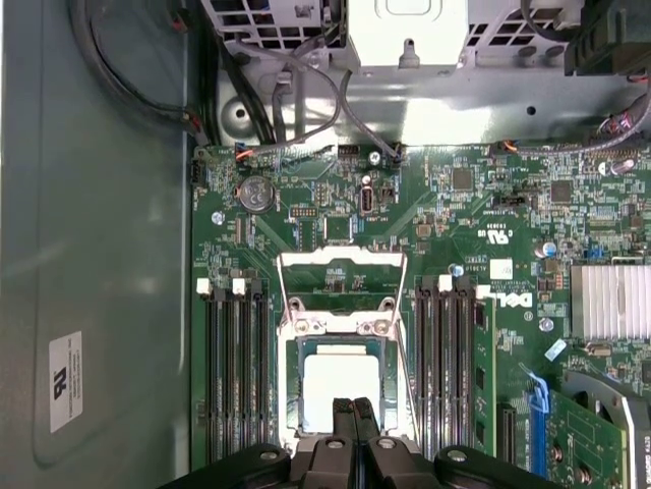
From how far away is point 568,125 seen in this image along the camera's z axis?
0.252 m

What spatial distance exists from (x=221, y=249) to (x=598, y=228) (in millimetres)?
225

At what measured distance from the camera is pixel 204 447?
240 mm

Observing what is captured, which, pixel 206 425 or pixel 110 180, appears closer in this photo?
pixel 110 180

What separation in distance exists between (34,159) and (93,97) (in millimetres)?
41

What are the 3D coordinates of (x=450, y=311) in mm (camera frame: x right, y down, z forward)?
(73, 35, 233)

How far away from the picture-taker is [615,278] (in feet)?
0.742

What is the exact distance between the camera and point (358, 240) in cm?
24.0

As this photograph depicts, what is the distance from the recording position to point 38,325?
0.406 ft

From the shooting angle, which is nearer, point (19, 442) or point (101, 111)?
point (19, 442)

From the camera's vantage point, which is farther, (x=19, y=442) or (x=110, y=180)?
(x=110, y=180)

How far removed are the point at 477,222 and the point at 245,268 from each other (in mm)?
141

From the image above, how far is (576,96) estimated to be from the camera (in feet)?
0.826

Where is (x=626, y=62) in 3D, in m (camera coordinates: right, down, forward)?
(0.137, -0.085, 0.181)

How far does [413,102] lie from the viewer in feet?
0.837

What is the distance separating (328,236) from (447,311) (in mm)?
82

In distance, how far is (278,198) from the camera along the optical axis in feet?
0.799
